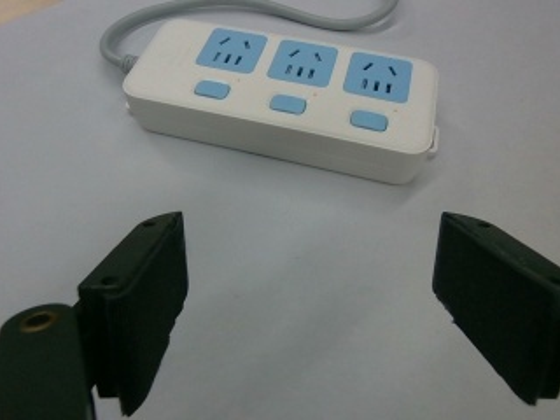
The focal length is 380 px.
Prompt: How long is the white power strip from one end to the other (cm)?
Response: 16.7

